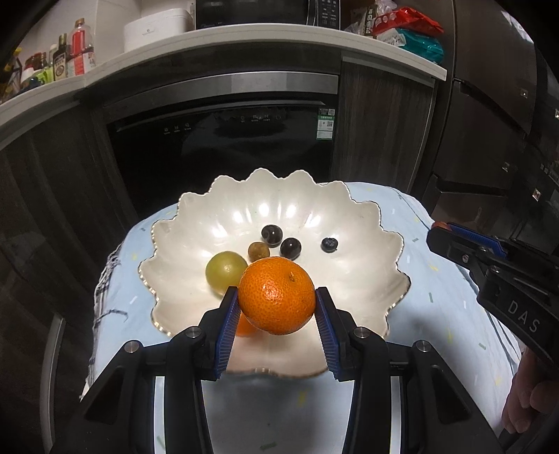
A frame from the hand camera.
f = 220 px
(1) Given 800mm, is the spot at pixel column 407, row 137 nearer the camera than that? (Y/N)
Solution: Y
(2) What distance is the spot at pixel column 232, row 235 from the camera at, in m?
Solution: Approximately 0.294m.
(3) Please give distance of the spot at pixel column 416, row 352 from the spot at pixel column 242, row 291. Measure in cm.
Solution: Somewhere around 8.6cm.
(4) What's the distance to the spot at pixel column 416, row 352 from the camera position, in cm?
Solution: Its depth is about 5.8cm.
